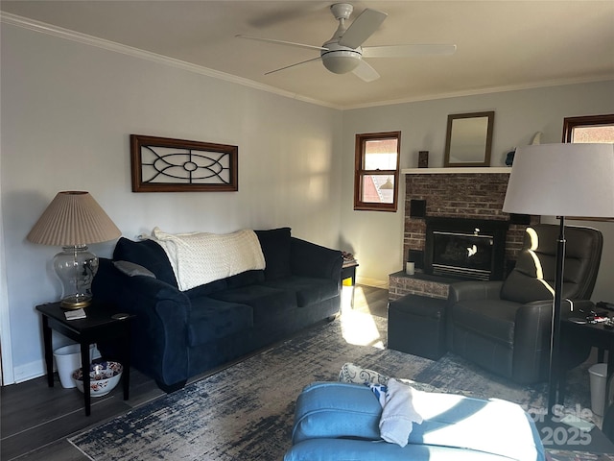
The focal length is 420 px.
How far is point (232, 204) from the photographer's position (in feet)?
14.9

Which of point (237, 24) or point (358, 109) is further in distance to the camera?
point (358, 109)

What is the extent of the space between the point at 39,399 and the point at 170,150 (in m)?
2.18

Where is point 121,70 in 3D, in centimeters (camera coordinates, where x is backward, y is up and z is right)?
(-345, 130, -151)

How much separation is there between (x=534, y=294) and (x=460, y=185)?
1.88 metres

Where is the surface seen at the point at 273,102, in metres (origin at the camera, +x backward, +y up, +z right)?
(-4.91, 1.48, -0.38)

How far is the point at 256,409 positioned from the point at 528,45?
10.9 feet

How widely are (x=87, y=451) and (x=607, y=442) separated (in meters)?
2.46

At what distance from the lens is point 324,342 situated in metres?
3.78

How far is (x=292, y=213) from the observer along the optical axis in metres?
5.38

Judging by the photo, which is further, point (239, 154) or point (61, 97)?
point (239, 154)

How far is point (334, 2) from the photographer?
253 centimetres

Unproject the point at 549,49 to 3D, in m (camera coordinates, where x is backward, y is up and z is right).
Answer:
(-3.36, 1.43, 1.92)

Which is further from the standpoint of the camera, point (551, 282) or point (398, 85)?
point (398, 85)

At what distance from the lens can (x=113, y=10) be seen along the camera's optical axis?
2.68 m

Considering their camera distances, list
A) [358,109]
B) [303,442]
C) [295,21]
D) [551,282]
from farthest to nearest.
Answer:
[358,109] > [551,282] > [295,21] > [303,442]

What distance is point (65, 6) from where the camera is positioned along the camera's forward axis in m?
2.64

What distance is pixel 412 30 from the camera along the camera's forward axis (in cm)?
299

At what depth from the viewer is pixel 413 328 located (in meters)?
3.51

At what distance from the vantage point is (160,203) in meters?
3.83

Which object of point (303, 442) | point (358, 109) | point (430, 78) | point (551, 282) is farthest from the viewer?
point (358, 109)

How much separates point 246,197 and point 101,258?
5.86ft

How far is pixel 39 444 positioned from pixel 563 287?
3.53 meters
